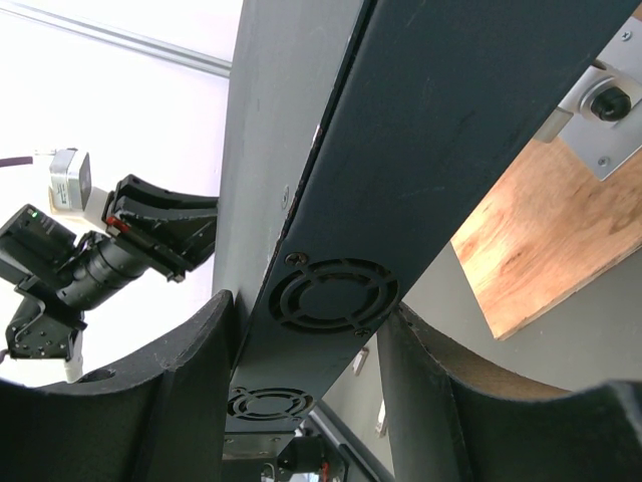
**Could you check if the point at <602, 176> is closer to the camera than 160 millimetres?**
No

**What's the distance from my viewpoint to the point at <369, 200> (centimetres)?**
8.5 centimetres

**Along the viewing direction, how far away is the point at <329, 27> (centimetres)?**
7.3 centimetres

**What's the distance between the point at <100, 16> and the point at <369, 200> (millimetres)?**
994 millimetres

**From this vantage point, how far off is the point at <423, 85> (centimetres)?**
6.6 centimetres

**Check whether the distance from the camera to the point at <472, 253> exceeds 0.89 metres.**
No

